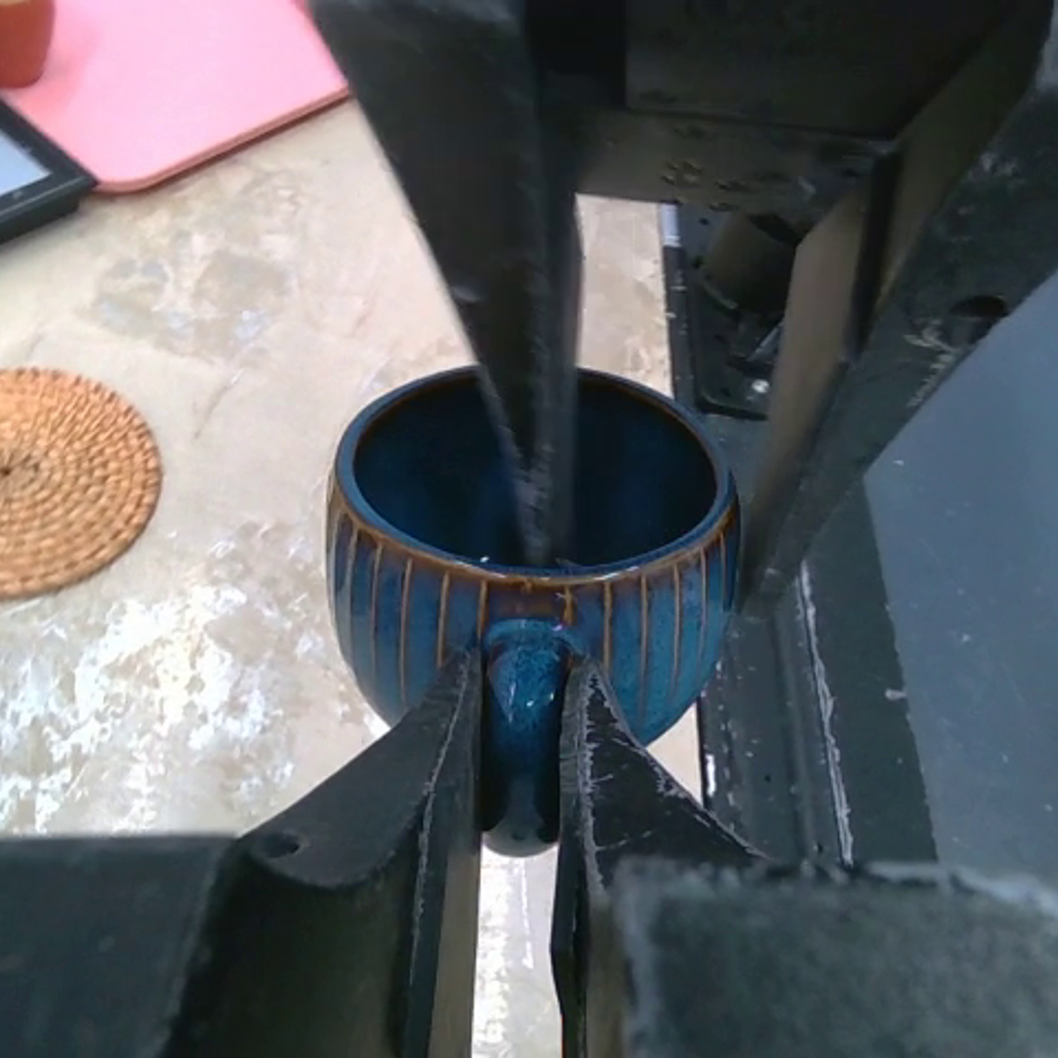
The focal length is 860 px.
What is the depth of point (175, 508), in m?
0.360
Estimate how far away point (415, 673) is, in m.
0.153
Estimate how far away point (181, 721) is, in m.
0.321
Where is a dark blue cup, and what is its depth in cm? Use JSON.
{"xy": [408, 596], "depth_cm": 14.7}
